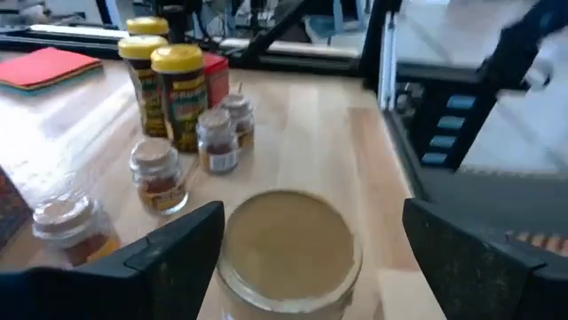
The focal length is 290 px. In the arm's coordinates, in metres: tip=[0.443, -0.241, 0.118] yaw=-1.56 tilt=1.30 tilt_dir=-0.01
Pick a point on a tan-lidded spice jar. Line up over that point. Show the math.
Tan-lidded spice jar: pixel (74, 228)
Spot straight below the gripper: (308, 233)
Error right in the image ≈ -0.139 m
Error up in the image ≈ 0.042 m
Image right, in the arm's axes = (cos(yaw), sin(yaw)) = (cos(-1.56), sin(-1.56)) = (0.011, -1.000)
Image up, in the arm's axes = (-sin(yaw), cos(yaw)) = (1.000, 0.011)
Move = error right * image right + error up * image up = -0.139 * (0.011, -1.000) + 0.042 * (1.000, 0.011) = (0.040, 0.139) m
New position = tip + move = (0.443, -0.241) + (0.040, 0.139) = (0.483, -0.102) m
Distance to move = sqrt(0.040^2 + 0.139^2) = 0.145 m
Lined up already (within 0.02 m)? 0.145 >= 0.02, so no
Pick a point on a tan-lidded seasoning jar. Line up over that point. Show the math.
Tan-lidded seasoning jar: pixel (158, 174)
Spot straight below the gripper: (308, 233)
Error right in the image ≈ -0.109 m
Error up in the image ≈ 0.106 m
Image right, in the arm's axes = (cos(yaw), sin(yaw)) = (cos(-1.56), sin(-1.56)) = (0.011, -1.000)
Image up, in the arm's axes = (-sin(yaw), cos(yaw)) = (1.000, 0.011)
Move = error right * image right + error up * image up = -0.109 * (0.011, -1.000) + 0.106 * (1.000, 0.011) = (0.105, 0.110) m
New position = tip + move = (0.443, -0.241) + (0.105, 0.110) = (0.548, -0.131) m
Distance to move = sqrt(0.105^2 + 0.110^2) = 0.152 m
Lined up already (within 0.02 m)? 0.152 >= 0.02, so no
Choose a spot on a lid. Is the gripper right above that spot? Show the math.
Lid: pixel (137, 45)
Spot straight below the gripper: (308, 233)
Error right in the image ≈ -0.160 m
Error up in the image ≈ 0.219 m
Image right, in the arm's axes = (cos(yaw), sin(yaw)) = (cos(-1.56), sin(-1.56)) = (0.011, -1.000)
Image up, in the arm's axes = (-sin(yaw), cos(yaw)) = (1.000, 0.011)
Move = error right * image right + error up * image up = -0.160 * (0.011, -1.000) + 0.219 * (1.000, 0.011) = (0.217, 0.162) m
New position = tip + move = (0.443, -0.241) + (0.217, 0.162) = (0.660, -0.079) m
Distance to move = sqrt(0.217^2 + 0.162^2) = 0.271 m
Lined up (within 0.02 m)? 0.271 >= 0.02, so no
